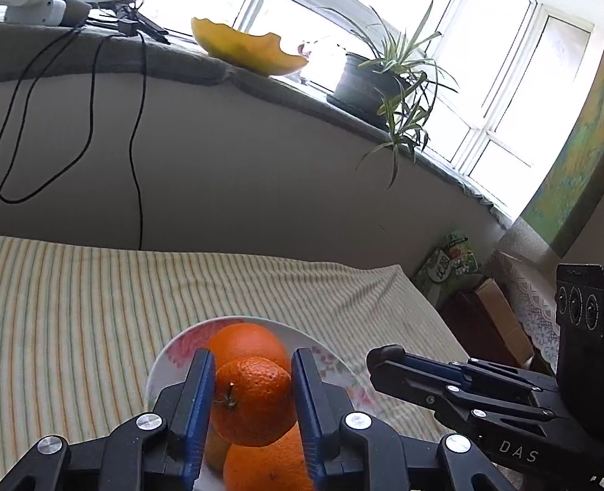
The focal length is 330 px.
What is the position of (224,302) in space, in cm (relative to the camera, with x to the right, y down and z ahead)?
(-7.5, 5.5, 31.6)

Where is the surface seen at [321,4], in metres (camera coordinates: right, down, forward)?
(0.112, -0.920, 1.035)

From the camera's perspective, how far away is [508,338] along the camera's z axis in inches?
29.49

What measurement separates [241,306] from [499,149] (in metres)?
2.14

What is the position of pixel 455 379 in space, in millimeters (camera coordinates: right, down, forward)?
(99, 81, 182)

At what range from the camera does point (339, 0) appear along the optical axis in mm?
1050

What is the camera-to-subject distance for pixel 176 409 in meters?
0.08

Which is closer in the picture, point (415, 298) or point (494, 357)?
point (415, 298)

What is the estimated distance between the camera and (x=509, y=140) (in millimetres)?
1782

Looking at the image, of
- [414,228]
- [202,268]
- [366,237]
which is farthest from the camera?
[414,228]

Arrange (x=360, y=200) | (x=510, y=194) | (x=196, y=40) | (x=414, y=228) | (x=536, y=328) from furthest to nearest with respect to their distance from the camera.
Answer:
(x=510, y=194), (x=536, y=328), (x=414, y=228), (x=360, y=200), (x=196, y=40)

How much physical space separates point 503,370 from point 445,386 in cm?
6.8

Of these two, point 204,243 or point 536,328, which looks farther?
point 536,328

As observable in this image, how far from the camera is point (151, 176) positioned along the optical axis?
16.26 inches

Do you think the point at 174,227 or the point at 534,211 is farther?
the point at 534,211

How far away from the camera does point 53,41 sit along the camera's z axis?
24.6 cm

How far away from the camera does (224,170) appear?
0.47 m

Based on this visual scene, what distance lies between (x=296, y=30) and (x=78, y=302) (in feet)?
4.09

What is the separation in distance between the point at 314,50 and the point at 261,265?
1.06 meters

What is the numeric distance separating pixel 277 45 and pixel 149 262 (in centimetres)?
31.4

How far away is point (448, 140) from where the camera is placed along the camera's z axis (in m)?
1.84

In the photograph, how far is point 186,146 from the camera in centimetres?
41.4

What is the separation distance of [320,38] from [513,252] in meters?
1.13
